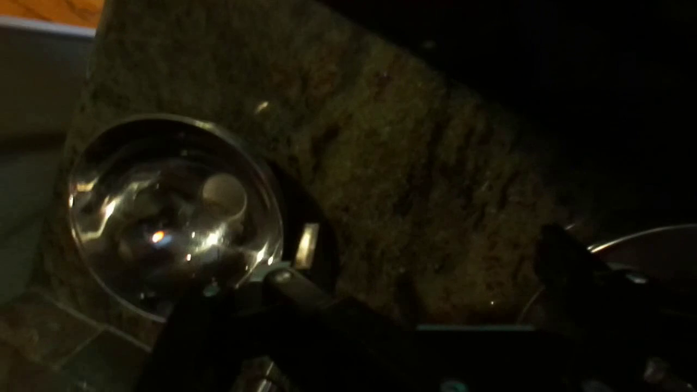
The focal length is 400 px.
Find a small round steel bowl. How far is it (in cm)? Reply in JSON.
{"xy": [175, 218], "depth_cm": 23.7}
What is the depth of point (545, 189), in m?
0.23
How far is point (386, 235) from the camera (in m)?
0.26
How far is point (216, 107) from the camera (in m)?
0.25
